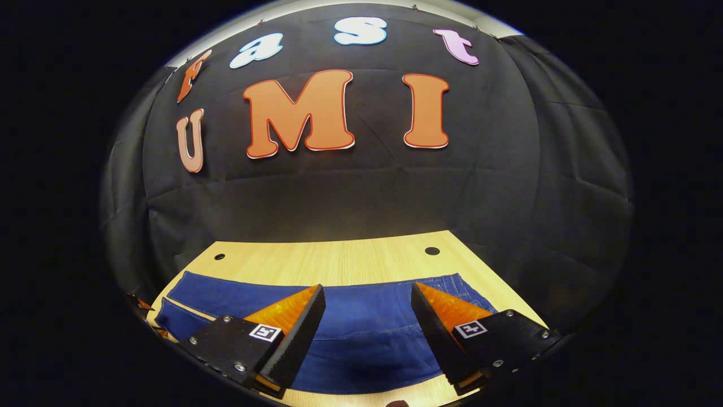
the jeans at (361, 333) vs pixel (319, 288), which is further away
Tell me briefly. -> Of the two, the jeans at (361, 333) and pixel (319, 288), the farther is the jeans at (361, 333).
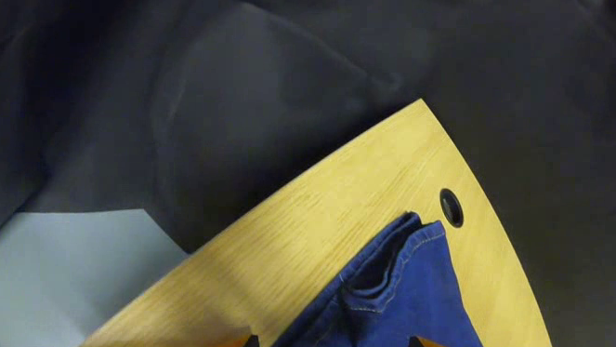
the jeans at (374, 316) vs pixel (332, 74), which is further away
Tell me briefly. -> Of the two, the jeans at (374, 316) and pixel (332, 74), the farther is pixel (332, 74).
